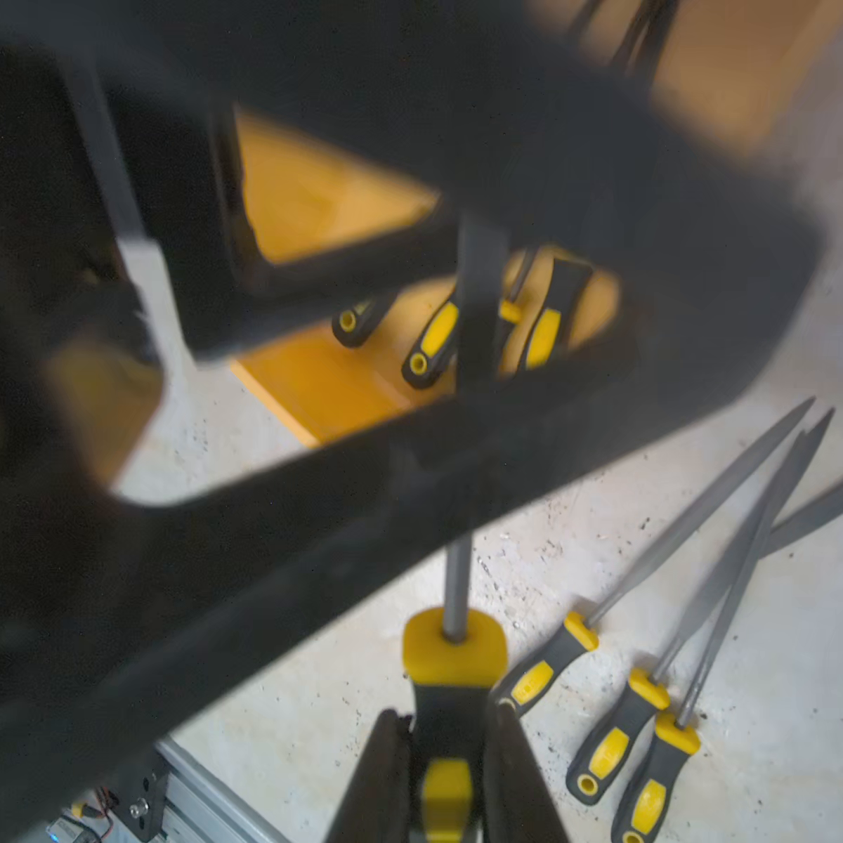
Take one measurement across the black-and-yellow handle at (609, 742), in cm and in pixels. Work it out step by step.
Actual size ~ 5.9 cm
Opposite edges: (571, 794), (653, 683)
Apparent size = sqrt((653 - 571)**2 + (794 - 683)**2) = 138 px
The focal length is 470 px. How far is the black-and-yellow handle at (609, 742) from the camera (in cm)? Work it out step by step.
Distance from the camera = focal length * actual size / apparent size = 470 * 5.9 / 138 = 20.1 cm
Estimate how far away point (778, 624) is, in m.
0.175
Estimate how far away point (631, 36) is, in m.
0.171
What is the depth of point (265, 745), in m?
0.302
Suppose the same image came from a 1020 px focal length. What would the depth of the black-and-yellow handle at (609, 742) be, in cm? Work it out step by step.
Distance from the camera = focal length * actual size / apparent size = 1020 * 5.9 / 138 = 43.6 cm
